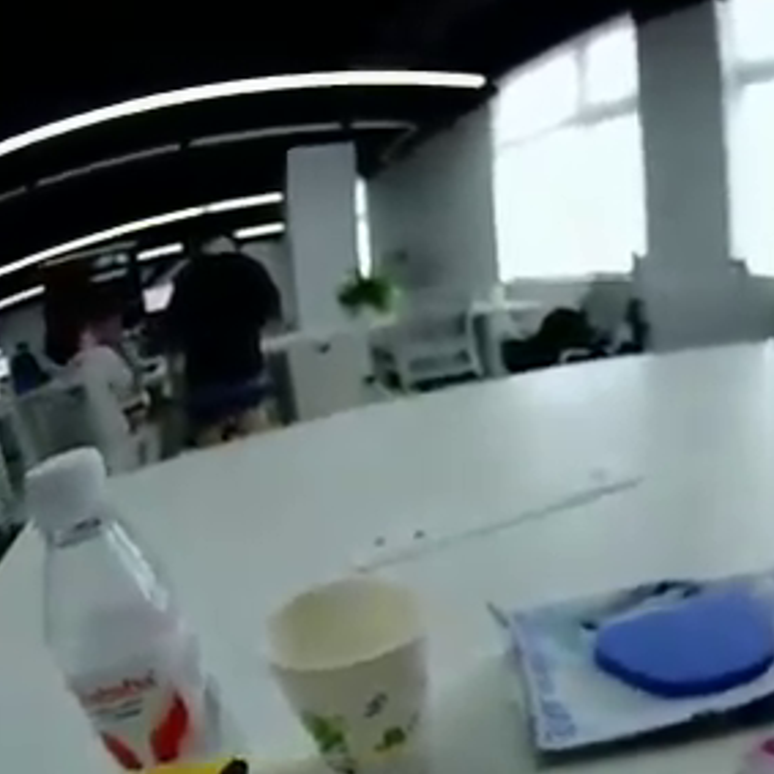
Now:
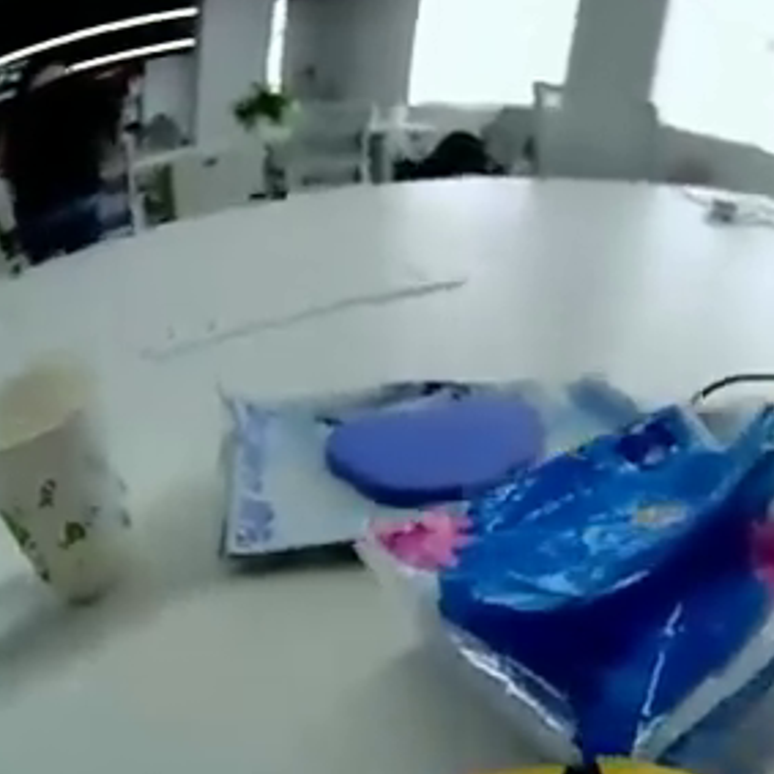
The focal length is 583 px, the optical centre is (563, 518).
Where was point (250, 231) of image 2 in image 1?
[410, 429]
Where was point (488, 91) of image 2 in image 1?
[575, 262]
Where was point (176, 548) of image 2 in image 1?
[469, 738]
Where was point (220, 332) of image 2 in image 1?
[432, 537]
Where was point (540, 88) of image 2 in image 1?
[636, 262]
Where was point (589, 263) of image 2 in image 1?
[742, 444]
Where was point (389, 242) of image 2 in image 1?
[560, 440]
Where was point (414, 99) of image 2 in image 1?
[505, 277]
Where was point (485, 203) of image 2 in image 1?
[630, 390]
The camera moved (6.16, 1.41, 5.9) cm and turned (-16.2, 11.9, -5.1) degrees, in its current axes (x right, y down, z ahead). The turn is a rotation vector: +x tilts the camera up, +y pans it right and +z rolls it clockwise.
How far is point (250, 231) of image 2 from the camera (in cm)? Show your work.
Same point in image 1: (410, 429)
Lens distortion: too large to triangulate
Depth by eye ≈ 61.0 cm
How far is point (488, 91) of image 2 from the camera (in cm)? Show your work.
Same point in image 1: (575, 262)
Lens distortion: too large to triangulate
Depth by eye ≈ 296.2 cm
